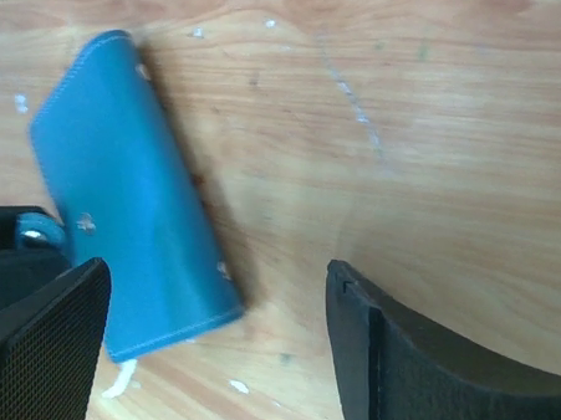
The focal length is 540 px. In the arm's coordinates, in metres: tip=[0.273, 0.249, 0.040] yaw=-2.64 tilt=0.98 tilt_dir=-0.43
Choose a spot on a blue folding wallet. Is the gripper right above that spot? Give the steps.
Blue folding wallet: at (102, 138)
Where the gripper would land: (272, 259)
Gap right in the picture ≈ -0.057 m
Gap up in the picture ≈ 0.037 m
Picture right, in the arm's axes = (cos(yaw), sin(yaw)) = (cos(-2.64), sin(-2.64)) = (-0.877, -0.481)
Picture up, in the arm's axes = (-sin(yaw), cos(yaw)) = (0.481, -0.877)
Move = gap right × picture right + gap up × picture up = -0.057 × (-0.877, -0.481) + 0.037 × (0.481, -0.877) = (0.068, -0.005) m
New position = tip + move = (0.273, 0.249) + (0.068, -0.005) = (0.341, 0.244) m
Distance to move = √(0.068² + (-0.005)²) = 0.068 m
Lined up (within 0.02 m)? 0.068 ≥ 0.02, so no
